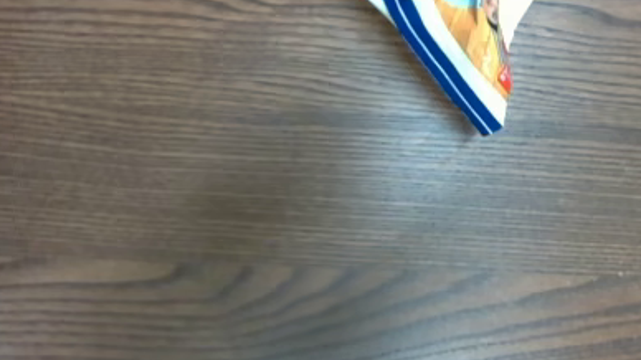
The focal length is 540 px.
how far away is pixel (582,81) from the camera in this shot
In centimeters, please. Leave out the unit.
30.2
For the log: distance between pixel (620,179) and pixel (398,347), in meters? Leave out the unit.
0.167
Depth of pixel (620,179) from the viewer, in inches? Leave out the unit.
11.9
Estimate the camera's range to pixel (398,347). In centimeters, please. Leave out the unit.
31.7
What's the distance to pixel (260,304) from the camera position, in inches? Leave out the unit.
12.7
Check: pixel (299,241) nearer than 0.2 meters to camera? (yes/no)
No.
